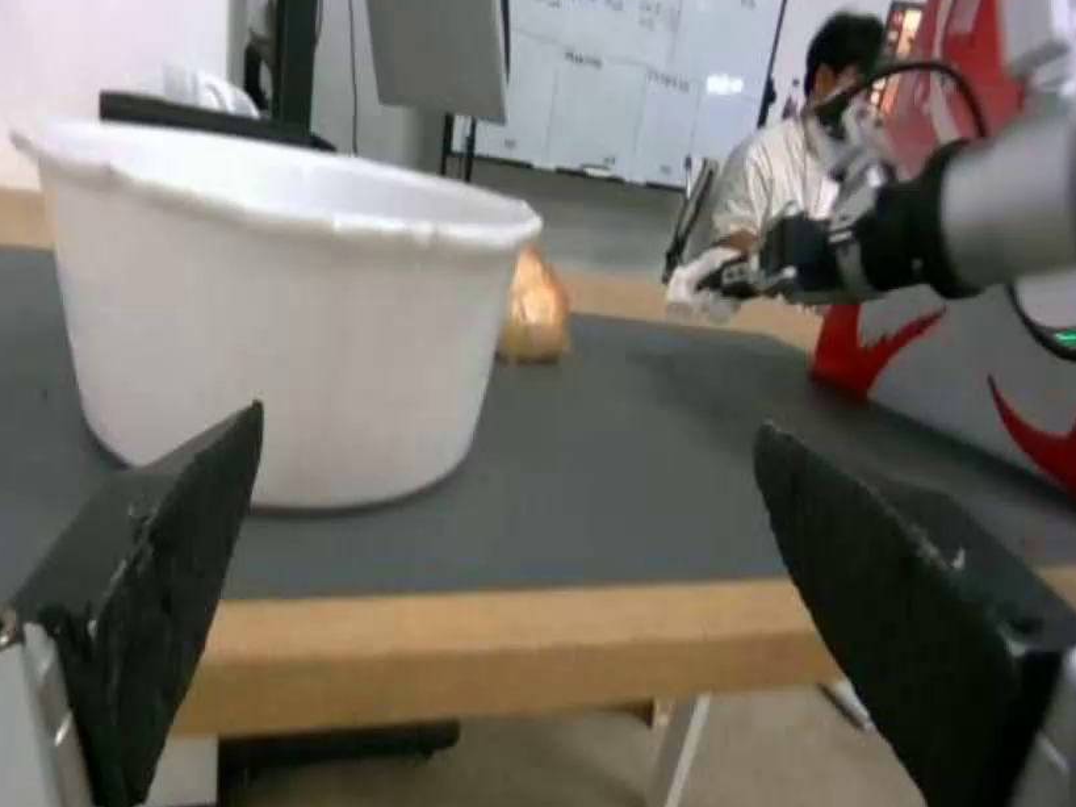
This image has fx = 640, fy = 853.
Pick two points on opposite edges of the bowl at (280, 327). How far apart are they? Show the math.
Actual size ≈ 18.0 cm
Edges: (61, 288), (491, 365)
Apparent size = √((491 − 61)² + (365 − 288)²) = 437 px
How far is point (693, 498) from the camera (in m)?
0.350
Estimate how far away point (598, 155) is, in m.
2.991
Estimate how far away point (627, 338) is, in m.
0.616
